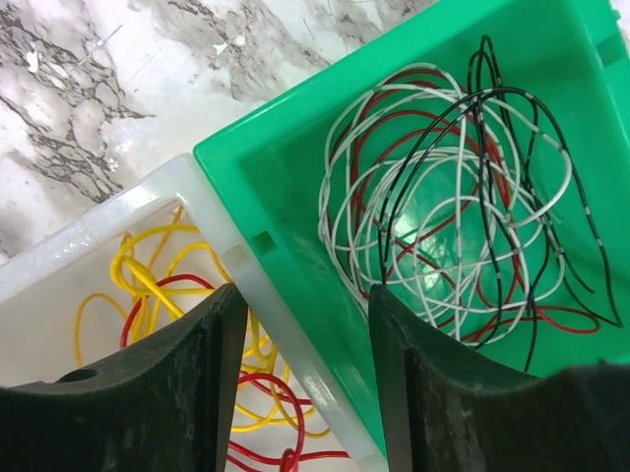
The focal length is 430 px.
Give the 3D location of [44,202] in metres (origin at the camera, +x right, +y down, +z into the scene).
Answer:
(-0.134, -0.017, 0.212)

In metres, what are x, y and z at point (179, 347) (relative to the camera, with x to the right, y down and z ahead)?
(-0.028, 0.023, 0.087)

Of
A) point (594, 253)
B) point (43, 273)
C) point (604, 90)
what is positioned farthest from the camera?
point (594, 253)

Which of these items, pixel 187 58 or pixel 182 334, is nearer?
pixel 182 334

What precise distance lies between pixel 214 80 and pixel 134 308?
119 millimetres

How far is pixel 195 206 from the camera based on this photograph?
130 millimetres

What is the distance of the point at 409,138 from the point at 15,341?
184 millimetres

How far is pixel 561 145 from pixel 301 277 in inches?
3.94

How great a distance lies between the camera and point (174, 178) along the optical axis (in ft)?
0.421

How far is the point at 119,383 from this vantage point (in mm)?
63

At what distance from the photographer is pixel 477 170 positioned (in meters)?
0.189

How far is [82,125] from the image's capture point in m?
0.201

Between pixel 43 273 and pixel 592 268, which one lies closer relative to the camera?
pixel 43 273

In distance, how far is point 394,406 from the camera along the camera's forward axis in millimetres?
93

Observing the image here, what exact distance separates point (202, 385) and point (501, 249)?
0.154 m

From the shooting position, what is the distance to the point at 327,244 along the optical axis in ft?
0.650

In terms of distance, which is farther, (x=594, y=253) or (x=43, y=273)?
(x=594, y=253)

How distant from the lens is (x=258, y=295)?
0.449 feet

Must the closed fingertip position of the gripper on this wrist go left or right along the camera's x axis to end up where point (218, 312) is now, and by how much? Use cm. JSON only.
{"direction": "left", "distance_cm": 2.2}

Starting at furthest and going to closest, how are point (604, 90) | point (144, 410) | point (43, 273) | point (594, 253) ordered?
point (594, 253), point (43, 273), point (604, 90), point (144, 410)

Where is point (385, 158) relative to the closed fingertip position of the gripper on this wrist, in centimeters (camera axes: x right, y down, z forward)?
(3.5, -5.5, 4.7)

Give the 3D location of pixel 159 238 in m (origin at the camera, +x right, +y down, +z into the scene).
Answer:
(-0.076, 0.001, 0.209)

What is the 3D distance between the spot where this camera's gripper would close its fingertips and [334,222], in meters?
0.059

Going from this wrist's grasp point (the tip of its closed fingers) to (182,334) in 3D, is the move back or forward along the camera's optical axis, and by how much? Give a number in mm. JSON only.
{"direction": "back", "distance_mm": 54}

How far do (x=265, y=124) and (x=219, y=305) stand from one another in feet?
0.172

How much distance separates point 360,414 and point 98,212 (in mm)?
109

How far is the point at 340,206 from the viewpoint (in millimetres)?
201
